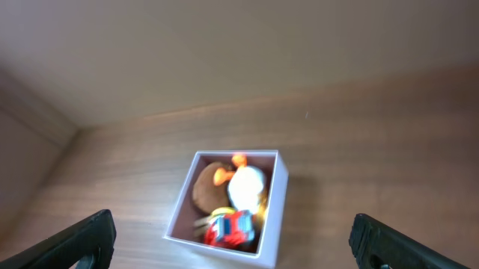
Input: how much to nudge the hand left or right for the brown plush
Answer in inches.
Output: Left: 2.2in.
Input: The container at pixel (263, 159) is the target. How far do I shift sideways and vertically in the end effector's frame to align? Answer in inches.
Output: Right: 2.0in, then down: 7.1in.
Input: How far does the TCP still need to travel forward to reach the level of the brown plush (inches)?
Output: 12.5in.
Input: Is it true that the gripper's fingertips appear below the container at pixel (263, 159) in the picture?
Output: Yes.
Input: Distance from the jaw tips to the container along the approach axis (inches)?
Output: 14.0in.
